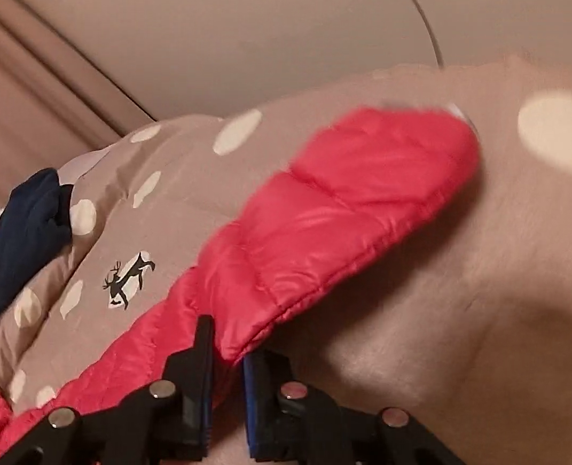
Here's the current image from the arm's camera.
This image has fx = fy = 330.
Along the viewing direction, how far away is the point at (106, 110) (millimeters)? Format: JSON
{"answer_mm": 1177}
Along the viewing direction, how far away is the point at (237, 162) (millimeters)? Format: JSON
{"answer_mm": 301}
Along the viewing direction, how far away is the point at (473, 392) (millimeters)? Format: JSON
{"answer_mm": 95}
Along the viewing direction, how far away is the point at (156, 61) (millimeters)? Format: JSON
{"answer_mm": 994}
